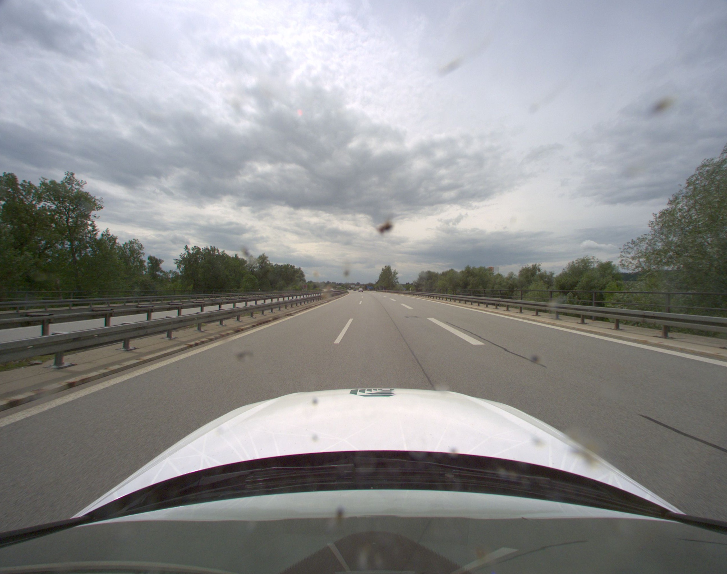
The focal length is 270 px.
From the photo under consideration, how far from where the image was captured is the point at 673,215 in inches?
376

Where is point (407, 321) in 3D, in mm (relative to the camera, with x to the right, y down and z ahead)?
(1706, 1556, 11965)

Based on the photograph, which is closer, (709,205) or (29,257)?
(709,205)

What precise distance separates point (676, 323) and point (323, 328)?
9841 mm

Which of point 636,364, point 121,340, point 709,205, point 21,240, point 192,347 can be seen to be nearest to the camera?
point 636,364

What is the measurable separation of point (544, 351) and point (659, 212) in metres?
9.62

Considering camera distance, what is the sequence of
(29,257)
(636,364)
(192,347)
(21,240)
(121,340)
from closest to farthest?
(636,364)
(121,340)
(192,347)
(29,257)
(21,240)

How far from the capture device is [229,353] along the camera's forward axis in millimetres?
6665

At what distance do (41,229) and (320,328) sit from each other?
5102cm

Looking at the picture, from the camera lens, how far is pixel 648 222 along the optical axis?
381 inches

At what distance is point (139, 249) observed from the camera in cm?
6160

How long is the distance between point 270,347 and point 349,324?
4.71 meters

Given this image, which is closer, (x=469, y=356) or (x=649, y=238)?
(x=469, y=356)

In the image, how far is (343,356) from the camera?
6093 mm

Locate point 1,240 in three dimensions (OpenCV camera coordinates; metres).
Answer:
(-41.97, -5.10, 31.07)

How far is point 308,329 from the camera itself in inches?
405

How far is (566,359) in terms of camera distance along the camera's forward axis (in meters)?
5.37

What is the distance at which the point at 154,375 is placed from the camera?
499 centimetres

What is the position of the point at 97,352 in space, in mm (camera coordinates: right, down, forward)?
(-5945, 1458, 5962)

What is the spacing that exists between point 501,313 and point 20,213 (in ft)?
198

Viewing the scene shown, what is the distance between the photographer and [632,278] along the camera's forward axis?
35.8 ft

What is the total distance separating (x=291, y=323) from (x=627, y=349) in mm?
11118

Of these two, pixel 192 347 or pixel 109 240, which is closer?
pixel 192 347
